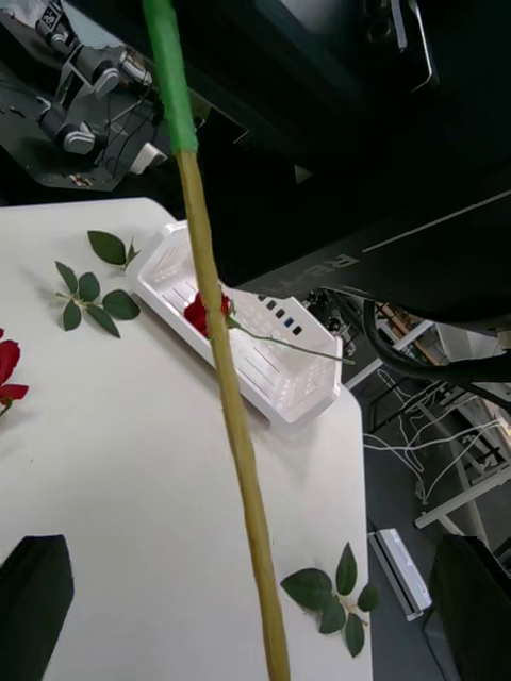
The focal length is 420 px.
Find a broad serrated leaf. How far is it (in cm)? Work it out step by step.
Position in the image: (311, 587)
Edges: (295, 573), (325, 603)
Span in the image = √((325 - 295)² + (603 - 573)²) = 42 px
True span ≈ 5.2 cm
Distance = focal length · true span / span in the image = 420 · 5.2 / 42 = 52.0 cm
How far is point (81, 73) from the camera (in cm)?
202.1
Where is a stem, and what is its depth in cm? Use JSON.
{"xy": [236, 325], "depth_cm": 72.9}
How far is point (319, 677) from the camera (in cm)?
41.8
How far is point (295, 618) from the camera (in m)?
0.447
